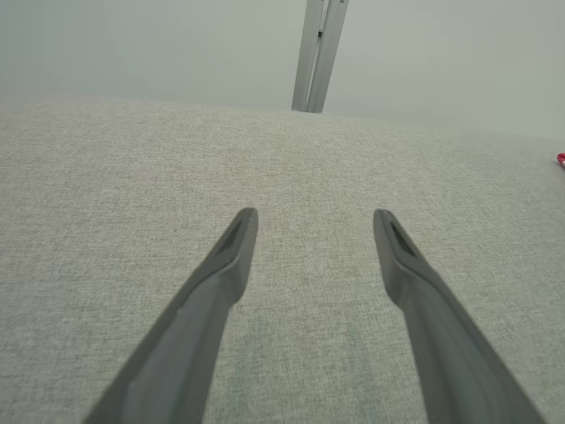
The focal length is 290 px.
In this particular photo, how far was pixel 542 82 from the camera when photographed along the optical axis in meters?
0.648

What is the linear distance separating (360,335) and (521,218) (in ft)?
0.656

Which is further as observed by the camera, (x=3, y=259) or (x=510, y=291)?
(x=510, y=291)

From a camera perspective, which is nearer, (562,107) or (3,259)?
(3,259)

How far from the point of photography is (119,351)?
12.9 cm

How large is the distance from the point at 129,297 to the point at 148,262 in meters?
0.021

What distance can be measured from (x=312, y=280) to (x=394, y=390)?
0.065 metres

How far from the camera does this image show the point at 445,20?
54.0 centimetres

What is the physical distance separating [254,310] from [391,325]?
73mm

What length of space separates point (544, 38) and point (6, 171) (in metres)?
0.954

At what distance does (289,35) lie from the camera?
0.545 metres

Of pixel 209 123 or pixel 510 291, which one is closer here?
pixel 510 291

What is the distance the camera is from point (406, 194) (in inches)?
9.23

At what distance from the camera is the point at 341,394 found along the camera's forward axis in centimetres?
12.6

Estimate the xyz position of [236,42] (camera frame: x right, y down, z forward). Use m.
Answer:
(-0.087, -0.328, 0.544)

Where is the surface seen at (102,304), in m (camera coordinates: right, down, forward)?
(-0.086, 0.044, 0.143)

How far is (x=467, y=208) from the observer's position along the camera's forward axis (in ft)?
0.757

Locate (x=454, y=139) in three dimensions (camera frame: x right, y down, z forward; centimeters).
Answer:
(22.3, -9.4, 35.0)

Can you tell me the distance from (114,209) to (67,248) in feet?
0.111

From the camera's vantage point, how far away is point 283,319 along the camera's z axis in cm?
14.7

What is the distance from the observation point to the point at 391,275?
0.080 m

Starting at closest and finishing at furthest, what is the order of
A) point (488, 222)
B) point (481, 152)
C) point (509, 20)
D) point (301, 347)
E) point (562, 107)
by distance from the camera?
point (301, 347) → point (488, 222) → point (481, 152) → point (509, 20) → point (562, 107)

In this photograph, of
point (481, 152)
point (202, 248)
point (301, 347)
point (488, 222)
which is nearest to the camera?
point (301, 347)
